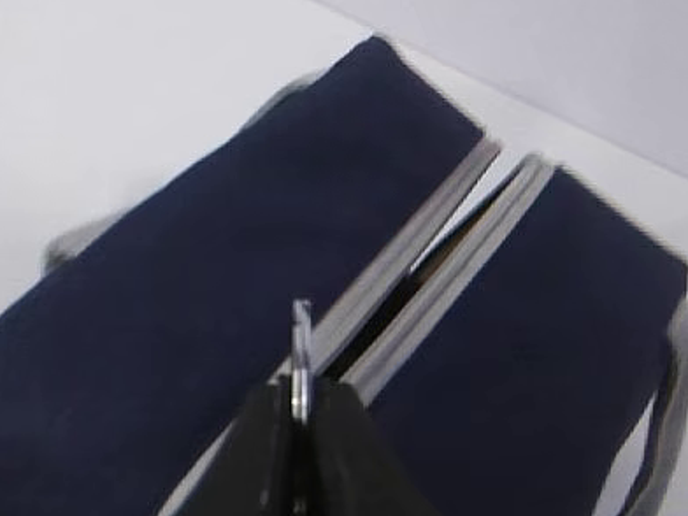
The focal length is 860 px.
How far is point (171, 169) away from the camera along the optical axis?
0.523 m

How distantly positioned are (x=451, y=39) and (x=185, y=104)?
189 millimetres

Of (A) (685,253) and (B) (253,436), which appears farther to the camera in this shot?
(A) (685,253)

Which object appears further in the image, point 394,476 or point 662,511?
point 662,511

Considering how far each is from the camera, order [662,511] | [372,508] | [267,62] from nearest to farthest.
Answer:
[372,508] < [662,511] < [267,62]

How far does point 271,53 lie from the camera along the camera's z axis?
23.27 inches

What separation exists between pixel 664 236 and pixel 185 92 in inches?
12.32

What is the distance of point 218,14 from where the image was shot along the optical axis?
611 mm

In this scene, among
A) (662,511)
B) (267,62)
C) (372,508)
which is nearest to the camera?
(372,508)

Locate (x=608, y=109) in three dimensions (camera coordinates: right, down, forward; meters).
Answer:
(0.169, -0.095, 0.564)

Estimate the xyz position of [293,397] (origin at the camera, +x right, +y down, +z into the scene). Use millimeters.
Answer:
(-6, 18, 111)

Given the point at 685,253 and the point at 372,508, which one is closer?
the point at 372,508

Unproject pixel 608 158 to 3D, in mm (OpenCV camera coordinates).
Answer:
(169, -64, 562)

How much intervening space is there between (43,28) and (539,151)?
34.3cm

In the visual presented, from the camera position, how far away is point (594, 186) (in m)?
0.546

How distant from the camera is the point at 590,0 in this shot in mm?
519

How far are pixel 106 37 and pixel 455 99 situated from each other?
0.794 ft

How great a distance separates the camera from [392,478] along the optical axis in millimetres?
91

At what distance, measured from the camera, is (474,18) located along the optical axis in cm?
57.4

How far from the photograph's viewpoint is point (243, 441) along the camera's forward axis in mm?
98

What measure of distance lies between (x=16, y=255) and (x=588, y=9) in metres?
0.363

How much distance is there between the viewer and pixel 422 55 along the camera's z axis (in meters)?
0.615
